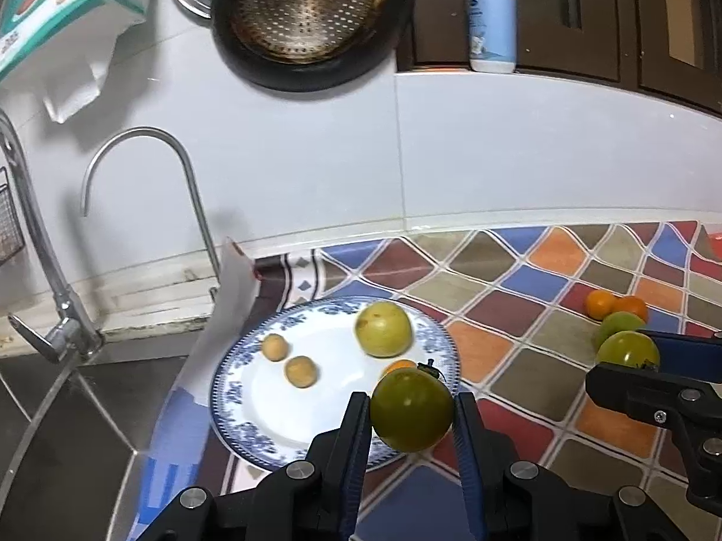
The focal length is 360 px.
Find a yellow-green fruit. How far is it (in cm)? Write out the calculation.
Pixel: (384, 329)
Edge pixels: (358, 339), (408, 319)
Apparent size = √((408 − 358)² + (339 − 319)²) = 54 px
Physical size ≈ 4.6 cm
Distance from the camera = focal length × physical size ÷ apparent size = 360 × 4.6 ÷ 54 = 30.7 cm
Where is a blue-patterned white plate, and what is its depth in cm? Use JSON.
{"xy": [266, 419], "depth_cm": 26.4}
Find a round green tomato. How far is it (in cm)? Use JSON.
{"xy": [629, 347], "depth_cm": 12.9}
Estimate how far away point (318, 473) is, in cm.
7.8
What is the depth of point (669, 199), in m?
0.485
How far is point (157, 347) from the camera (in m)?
0.383
